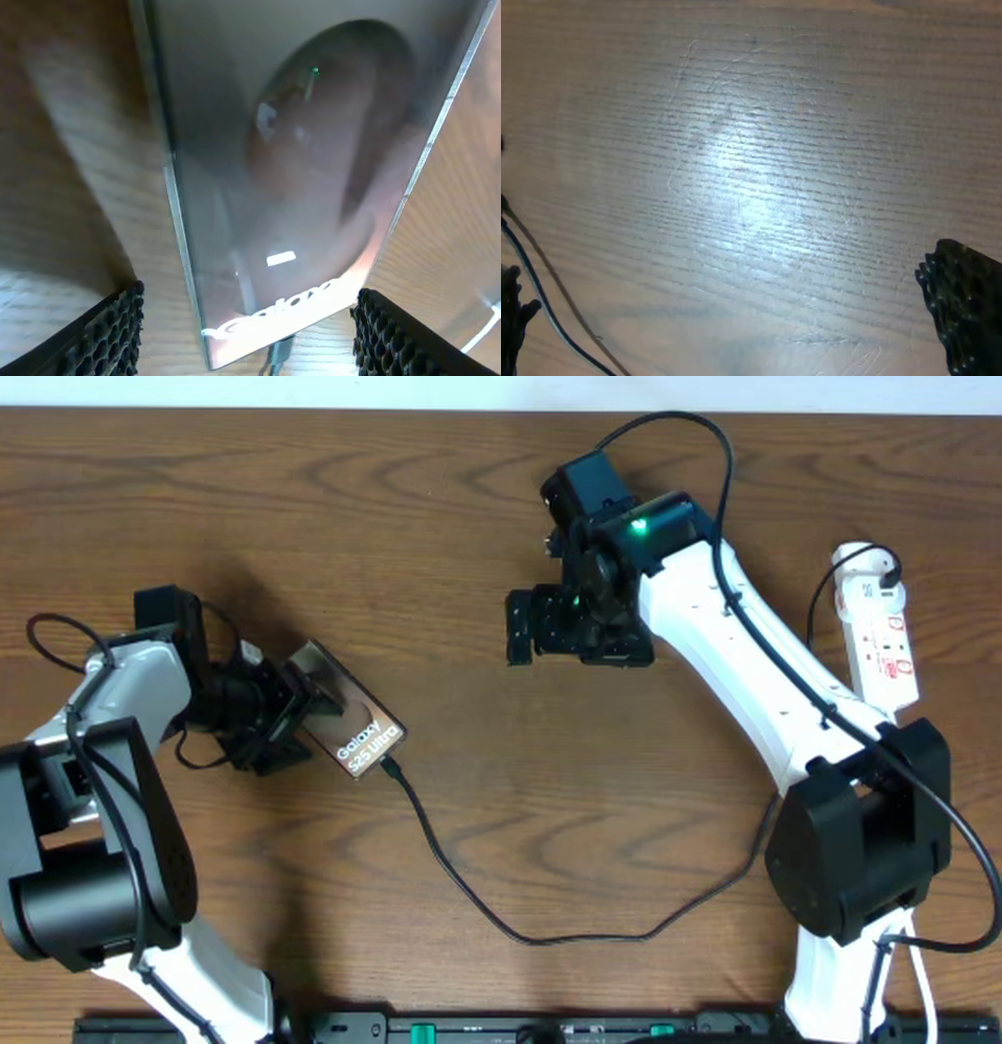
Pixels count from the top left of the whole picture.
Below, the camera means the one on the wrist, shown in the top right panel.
Prompt: The charger at <533, 270> left of the gripper?
Response: yep

Prompt: Robot self-check: advance 10 cm in gripper direction; still short of the charger at <533, 270>?
Response: yep

